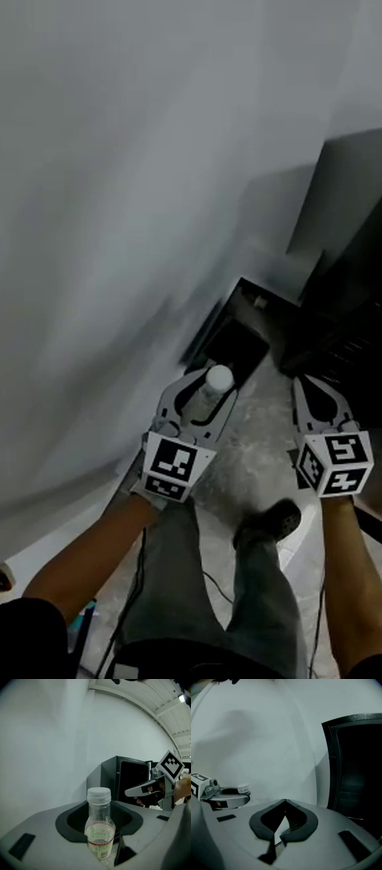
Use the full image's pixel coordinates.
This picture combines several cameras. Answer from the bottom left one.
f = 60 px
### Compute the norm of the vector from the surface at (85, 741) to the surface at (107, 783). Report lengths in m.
0.497 m.

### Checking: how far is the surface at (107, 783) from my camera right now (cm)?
46.5 cm.

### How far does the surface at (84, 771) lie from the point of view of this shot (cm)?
58.0 cm.

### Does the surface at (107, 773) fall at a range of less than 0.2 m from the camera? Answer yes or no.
No.

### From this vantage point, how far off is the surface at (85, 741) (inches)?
22.2 in.

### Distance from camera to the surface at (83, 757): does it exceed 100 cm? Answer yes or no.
No.

